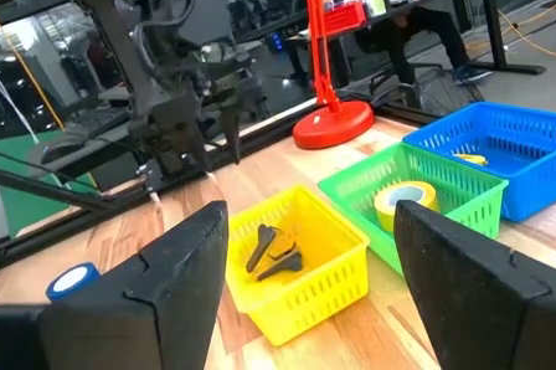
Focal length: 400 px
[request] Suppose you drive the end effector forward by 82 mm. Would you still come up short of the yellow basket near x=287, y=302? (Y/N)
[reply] Y
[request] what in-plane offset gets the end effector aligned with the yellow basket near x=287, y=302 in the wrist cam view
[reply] 4 mm left and 160 mm down to line up with the yellow basket near x=287, y=302.
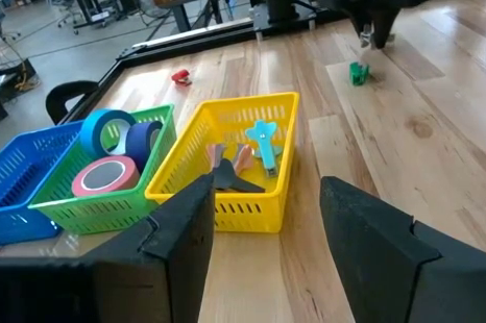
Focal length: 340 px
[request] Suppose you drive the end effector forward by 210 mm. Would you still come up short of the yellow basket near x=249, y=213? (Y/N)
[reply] N
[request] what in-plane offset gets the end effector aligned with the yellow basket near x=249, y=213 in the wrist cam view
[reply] 2 mm left and 93 mm down to line up with the yellow basket near x=249, y=213.
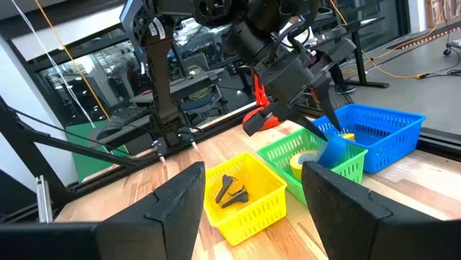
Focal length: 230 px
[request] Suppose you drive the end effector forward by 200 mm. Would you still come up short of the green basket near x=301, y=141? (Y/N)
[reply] Y
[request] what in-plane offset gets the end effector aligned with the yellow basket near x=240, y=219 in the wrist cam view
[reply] 2 mm left and 159 mm down to line up with the yellow basket near x=240, y=219.
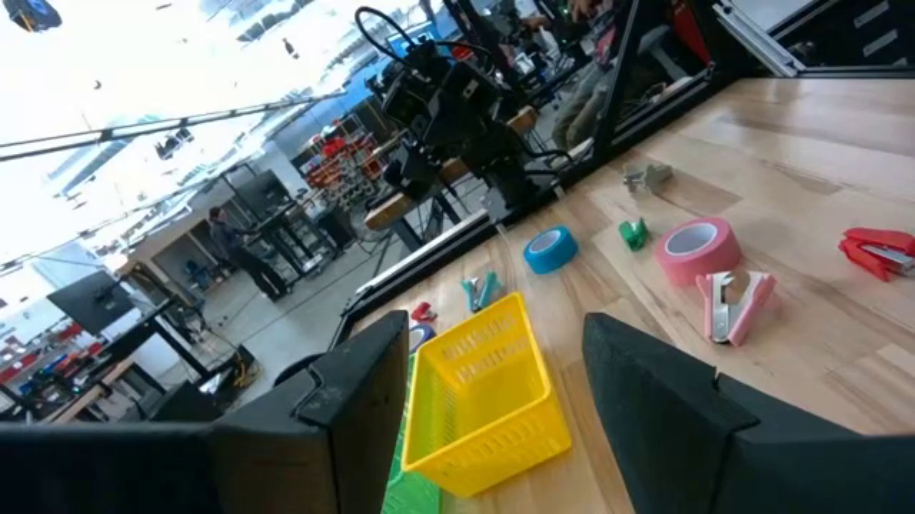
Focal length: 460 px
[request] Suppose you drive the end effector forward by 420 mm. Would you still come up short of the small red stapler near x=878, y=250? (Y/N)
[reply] N
